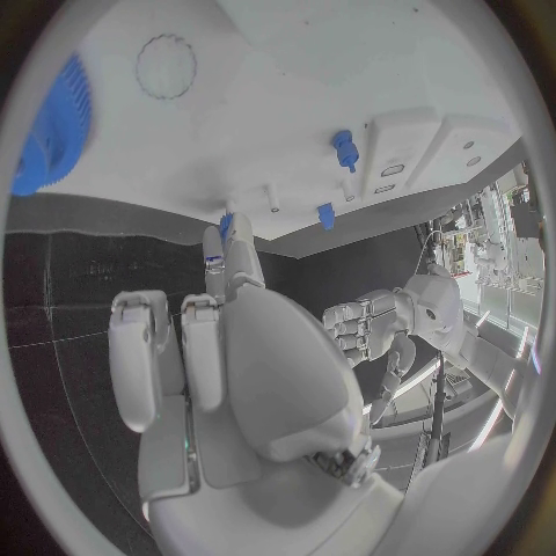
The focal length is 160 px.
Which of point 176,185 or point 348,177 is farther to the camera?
point 348,177

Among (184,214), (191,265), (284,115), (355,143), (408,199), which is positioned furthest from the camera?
(191,265)

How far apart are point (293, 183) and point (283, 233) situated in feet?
0.456

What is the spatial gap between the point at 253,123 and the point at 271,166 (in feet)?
0.127

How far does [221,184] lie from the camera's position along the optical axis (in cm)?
10.8

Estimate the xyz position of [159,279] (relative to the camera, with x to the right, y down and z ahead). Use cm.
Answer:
(-42.6, 0.6, 49.5)

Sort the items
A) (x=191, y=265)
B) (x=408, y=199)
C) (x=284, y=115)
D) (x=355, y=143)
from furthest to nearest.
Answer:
(x=191, y=265) → (x=408, y=199) → (x=355, y=143) → (x=284, y=115)

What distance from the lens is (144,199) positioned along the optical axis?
88mm

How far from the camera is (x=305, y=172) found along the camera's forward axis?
117 mm

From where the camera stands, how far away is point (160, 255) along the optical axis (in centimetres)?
50.6

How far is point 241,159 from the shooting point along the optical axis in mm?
89

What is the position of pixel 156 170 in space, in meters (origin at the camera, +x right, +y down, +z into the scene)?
(-0.070, -0.052, 0.071)

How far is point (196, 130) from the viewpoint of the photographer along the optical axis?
5.9 centimetres

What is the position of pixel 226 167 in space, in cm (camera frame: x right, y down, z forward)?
(-3.1, -5.9, 9.2)

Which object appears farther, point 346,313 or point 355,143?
point 346,313

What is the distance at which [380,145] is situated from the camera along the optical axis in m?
0.084

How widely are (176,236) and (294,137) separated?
0.513ft

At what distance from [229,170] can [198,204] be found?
0.147 feet

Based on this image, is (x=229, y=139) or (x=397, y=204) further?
(x=397, y=204)

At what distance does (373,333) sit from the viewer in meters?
0.208

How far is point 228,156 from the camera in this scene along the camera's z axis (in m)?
0.084

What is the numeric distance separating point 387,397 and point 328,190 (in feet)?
0.714

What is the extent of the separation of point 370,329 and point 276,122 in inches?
9.53
